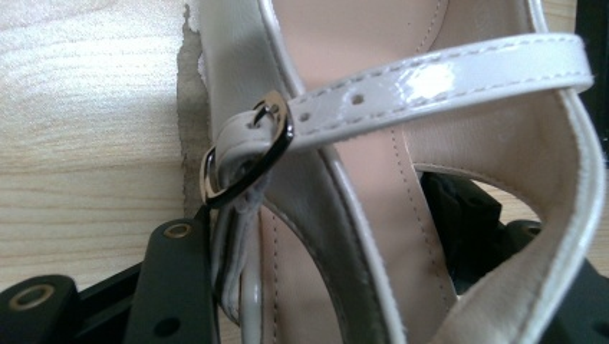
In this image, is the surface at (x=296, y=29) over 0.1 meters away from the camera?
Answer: no
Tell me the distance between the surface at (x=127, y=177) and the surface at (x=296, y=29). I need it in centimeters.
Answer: Around 6.7 centimeters, point to point.
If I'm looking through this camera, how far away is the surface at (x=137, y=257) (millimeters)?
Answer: The depth is 100 millimeters.
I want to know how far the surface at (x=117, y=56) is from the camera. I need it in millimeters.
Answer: Close to 90 millimeters.
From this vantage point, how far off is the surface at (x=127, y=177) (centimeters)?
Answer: That's 9.6 centimeters.
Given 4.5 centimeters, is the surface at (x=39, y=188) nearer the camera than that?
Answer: no
